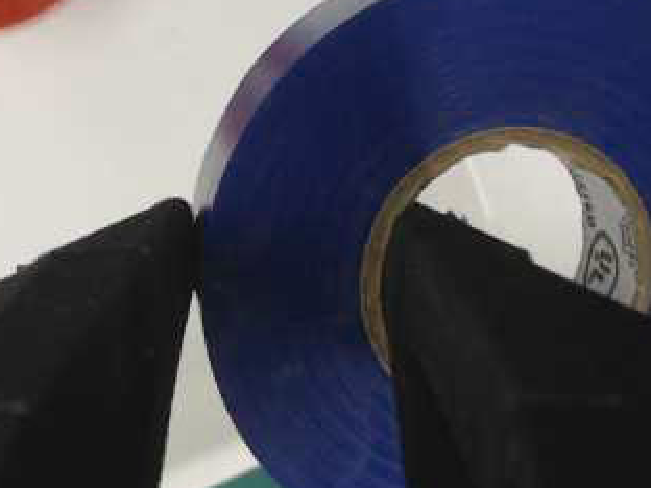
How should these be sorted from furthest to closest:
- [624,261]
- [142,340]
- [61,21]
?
[61,21] → [624,261] → [142,340]

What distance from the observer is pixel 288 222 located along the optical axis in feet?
0.482

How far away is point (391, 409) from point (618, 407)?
6.7 cm

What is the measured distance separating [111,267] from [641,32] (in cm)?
6.4

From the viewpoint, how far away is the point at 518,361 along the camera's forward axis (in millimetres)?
99

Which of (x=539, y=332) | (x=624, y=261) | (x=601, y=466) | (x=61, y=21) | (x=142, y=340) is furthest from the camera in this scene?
(x=61, y=21)

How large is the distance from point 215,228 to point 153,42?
22.7 centimetres

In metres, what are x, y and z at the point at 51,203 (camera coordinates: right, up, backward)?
(-0.073, 0.011, -0.361)

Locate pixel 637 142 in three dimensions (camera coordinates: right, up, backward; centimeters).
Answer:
(3.5, 1.1, -15.1)

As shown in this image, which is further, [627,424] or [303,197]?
[303,197]

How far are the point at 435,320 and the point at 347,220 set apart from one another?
34mm

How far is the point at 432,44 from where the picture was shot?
0.476 ft

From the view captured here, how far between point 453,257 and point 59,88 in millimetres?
246

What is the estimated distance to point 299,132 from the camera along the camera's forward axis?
145 mm

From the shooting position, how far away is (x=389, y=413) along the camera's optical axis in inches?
6.10

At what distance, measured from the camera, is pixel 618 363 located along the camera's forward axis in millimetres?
99

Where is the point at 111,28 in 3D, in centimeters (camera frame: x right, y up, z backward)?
(-5.7, 5.8, -36.0)

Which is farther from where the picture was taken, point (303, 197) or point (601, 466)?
point (303, 197)

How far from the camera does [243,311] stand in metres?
0.148

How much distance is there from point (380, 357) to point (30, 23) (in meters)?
0.231

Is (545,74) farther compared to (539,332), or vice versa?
(545,74)

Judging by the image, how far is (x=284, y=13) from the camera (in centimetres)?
37.1

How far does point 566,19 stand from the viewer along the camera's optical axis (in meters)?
0.146
